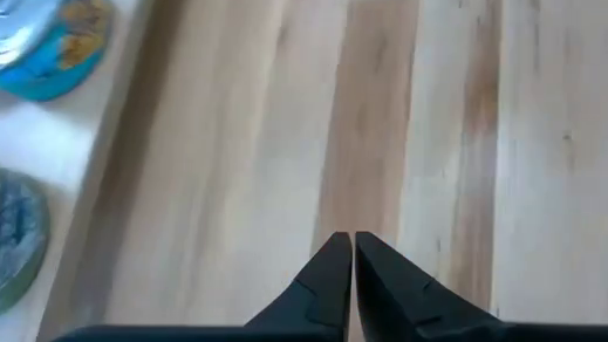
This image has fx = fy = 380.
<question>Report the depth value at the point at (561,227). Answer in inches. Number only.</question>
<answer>6.4</answer>
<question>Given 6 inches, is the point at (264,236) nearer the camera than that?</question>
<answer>Nope.</answer>
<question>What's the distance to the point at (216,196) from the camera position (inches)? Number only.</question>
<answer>8.9</answer>
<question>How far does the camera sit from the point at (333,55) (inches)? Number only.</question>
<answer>9.0</answer>
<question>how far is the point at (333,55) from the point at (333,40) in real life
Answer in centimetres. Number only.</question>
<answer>1.1</answer>
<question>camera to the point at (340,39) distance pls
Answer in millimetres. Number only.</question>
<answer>231</answer>
